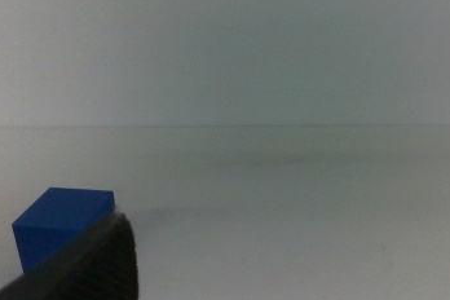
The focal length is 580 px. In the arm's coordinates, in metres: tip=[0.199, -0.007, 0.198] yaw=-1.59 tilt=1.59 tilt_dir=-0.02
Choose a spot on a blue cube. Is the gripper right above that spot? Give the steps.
Blue cube: pixel (66, 210)
Going straight down, the gripper lands: below the picture
Offset right in the picture: about -0.163 m
Offset up in the picture: about 0.259 m
Picture right, in the arm's axes = (cos(yaw), sin(yaw)) = (cos(-1.59), sin(-1.59)) = (-0.019, -1.000)
Picture up, in the arm's axes = (-sin(yaw), cos(yaw)) = (1.000, -0.019)
Move = offset right * picture right + offset up * picture up = -0.163 * (-0.019, -1.000) + 0.259 * (1.000, -0.019) = (0.262, 0.158) m
Target = tip + move = (0.199, -0.007) + (0.262, 0.158) = (0.461, 0.151) m
Distance to move = sqrt(0.262^2 + 0.158^2) = 0.306 m
Lined up (within 0.02 m)? 0.306 >= 0.02, so no
